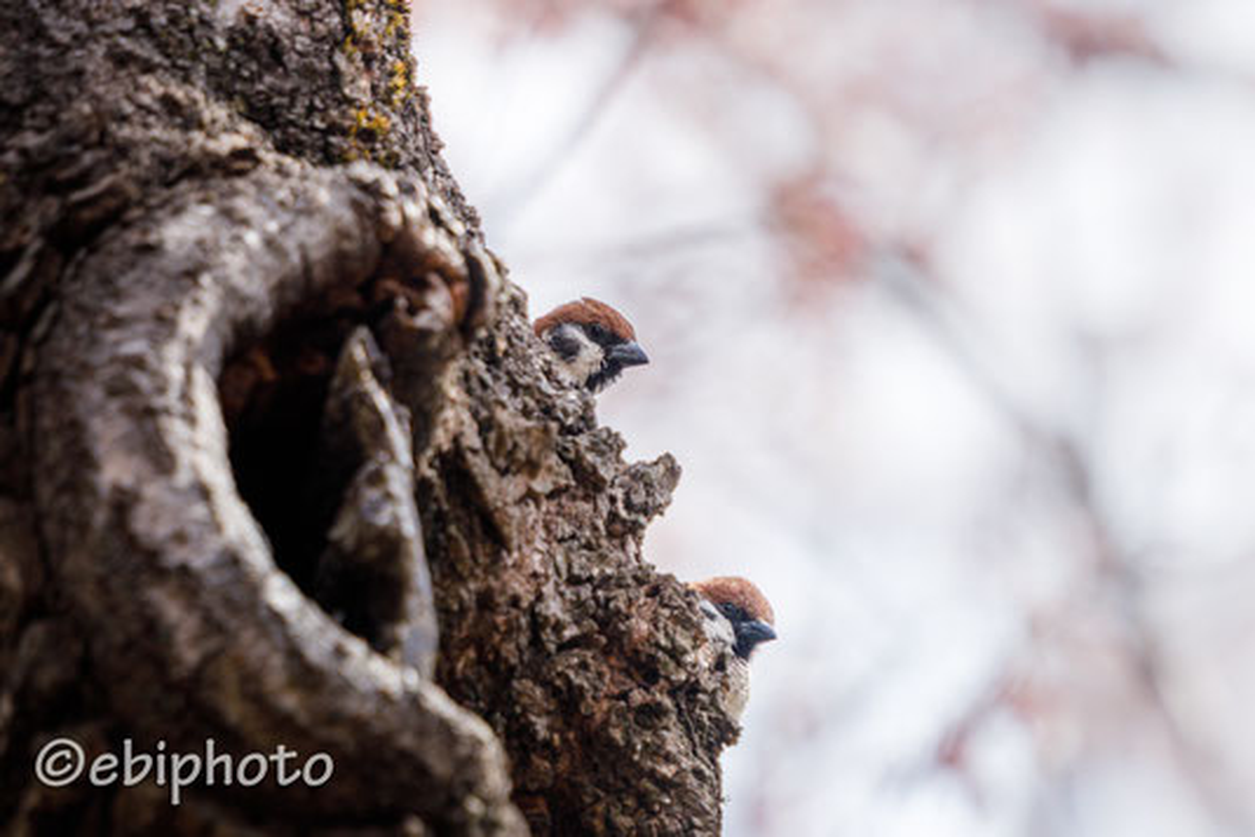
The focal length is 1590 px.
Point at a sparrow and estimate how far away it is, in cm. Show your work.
Position in the image: (735, 631)
Opposite edges: (730, 577), (740, 720)
Apparent size = sqrt((740 - 730)^2 + (720 - 577)^2) = 143 px
Physical size: about 4.2 cm
Distance = focal length * physical size / apparent size = 1590 * 4.2 / 143 = 46.7 cm
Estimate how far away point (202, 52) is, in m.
0.28
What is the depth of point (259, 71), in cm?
28.1
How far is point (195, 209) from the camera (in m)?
0.26
